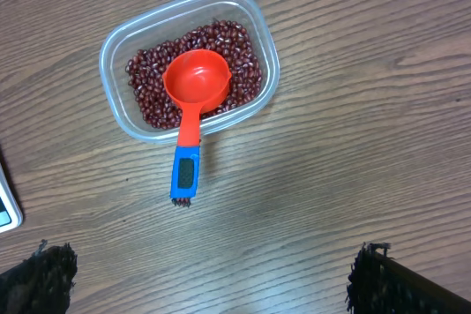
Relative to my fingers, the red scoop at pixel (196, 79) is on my left.
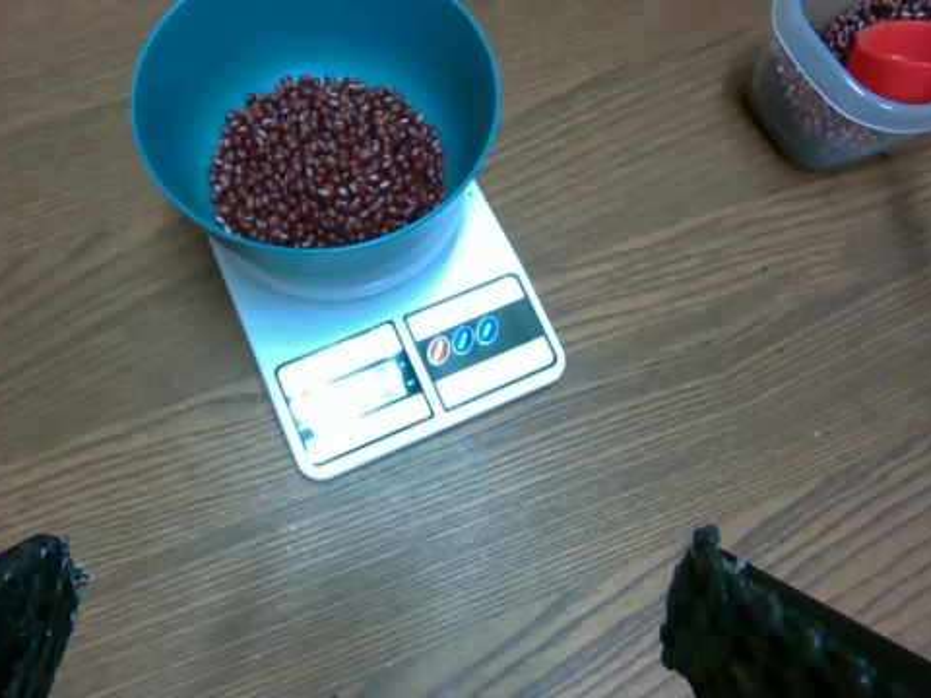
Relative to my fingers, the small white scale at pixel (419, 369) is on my right.
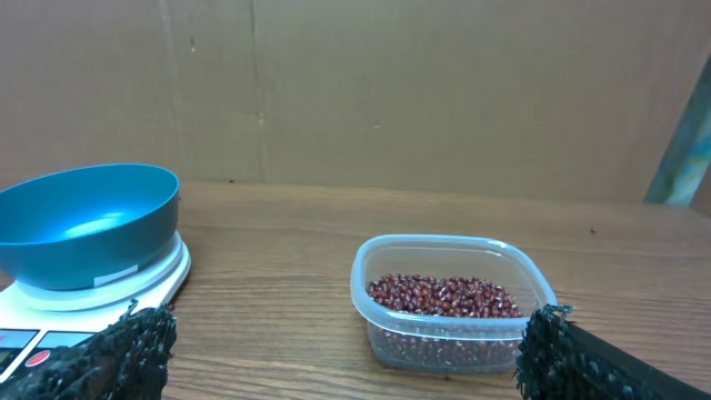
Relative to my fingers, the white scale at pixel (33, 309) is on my left.
